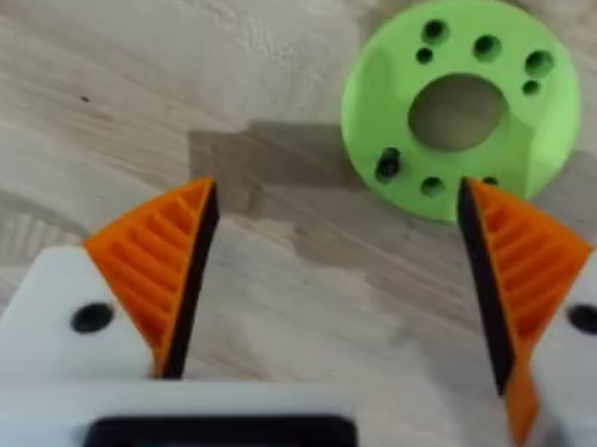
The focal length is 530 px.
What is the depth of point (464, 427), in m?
0.289
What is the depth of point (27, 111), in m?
0.239
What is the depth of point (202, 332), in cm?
28.0
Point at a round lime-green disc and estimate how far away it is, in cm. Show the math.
Position in the image: (459, 35)
Endpoints: (345, 141), (573, 69)
Apparent span = √((573 − 345)² + (141 − 69)²) = 239 px
Actual span ≈ 8.6 cm
Distance = focal length × actual span ÷ apparent span = 530 × 8.6 ÷ 239 = 19.1 cm
